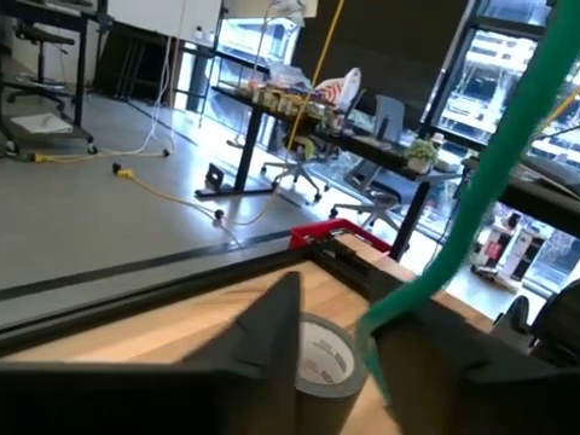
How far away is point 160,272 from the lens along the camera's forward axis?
2.039 m

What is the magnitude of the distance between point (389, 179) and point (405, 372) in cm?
336.9

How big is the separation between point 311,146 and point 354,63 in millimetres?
857

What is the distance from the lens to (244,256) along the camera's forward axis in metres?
2.462

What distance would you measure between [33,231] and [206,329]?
2.038 m

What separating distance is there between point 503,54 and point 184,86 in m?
3.857

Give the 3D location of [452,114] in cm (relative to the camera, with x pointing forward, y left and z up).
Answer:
(325.3, -135.4, 86.1)

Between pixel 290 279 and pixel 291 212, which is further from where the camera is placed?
pixel 291 212

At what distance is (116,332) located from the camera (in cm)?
40.5

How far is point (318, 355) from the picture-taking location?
359 mm

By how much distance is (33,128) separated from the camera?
297.4 cm

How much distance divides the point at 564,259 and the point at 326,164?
2.181 metres

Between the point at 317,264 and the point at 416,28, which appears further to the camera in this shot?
the point at 416,28

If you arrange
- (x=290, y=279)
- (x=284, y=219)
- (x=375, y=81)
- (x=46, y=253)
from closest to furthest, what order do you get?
1. (x=290, y=279)
2. (x=46, y=253)
3. (x=284, y=219)
4. (x=375, y=81)

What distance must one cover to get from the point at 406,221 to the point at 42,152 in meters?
2.733

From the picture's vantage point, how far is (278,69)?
2.855 meters

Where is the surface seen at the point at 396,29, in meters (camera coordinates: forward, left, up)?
(3.331, -0.912, 1.602)

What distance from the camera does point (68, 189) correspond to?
2.601 metres

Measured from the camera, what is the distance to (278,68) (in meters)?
2.876

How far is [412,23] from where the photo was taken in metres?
3.242

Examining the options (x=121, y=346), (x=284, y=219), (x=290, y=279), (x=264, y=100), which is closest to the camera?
(x=290, y=279)

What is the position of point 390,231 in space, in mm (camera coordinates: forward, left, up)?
(3253, -839, -116)
